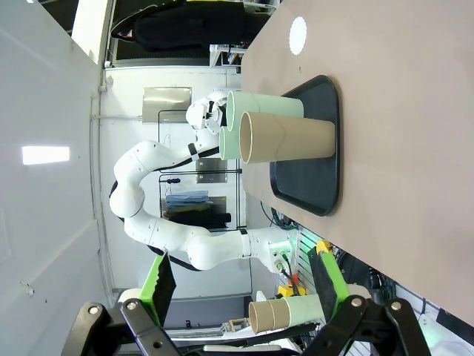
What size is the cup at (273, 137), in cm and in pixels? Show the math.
True span: about 16.8 cm
Edge pixels: (239, 137), (335, 137)
Apparent span = 335 - 239 = 96 px
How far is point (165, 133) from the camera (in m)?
4.448
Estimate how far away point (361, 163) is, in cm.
38.3
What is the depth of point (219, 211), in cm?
453.1
